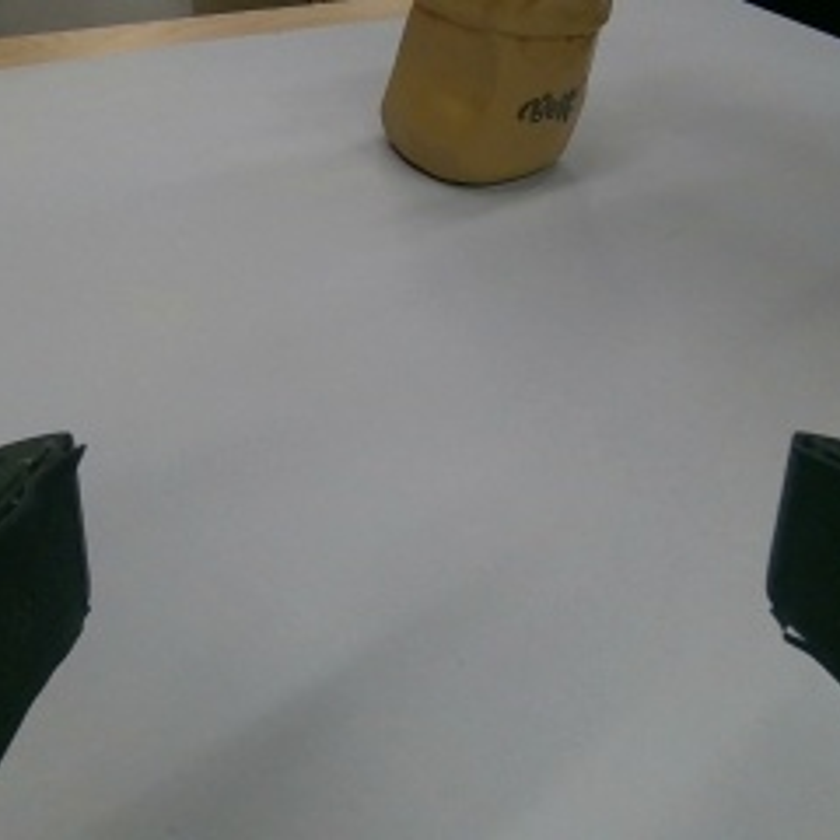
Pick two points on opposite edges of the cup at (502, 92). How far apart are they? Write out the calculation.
Real span ~ 7.9 cm
Edge pixels: (386, 92), (582, 92)
Span in pixels = 582 - 386 = 196 px
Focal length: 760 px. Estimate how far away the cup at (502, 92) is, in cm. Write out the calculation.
Depth = focal length * real span / span in pixels = 760 * 7.9 / 196 = 30.6 cm
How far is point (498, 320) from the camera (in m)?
0.250
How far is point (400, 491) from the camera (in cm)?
19.3
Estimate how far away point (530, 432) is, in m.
0.214
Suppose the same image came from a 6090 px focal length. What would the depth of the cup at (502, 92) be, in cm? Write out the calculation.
Depth = focal length * real span / span in pixels = 6090 * 7.9 / 196 = 245.5 cm
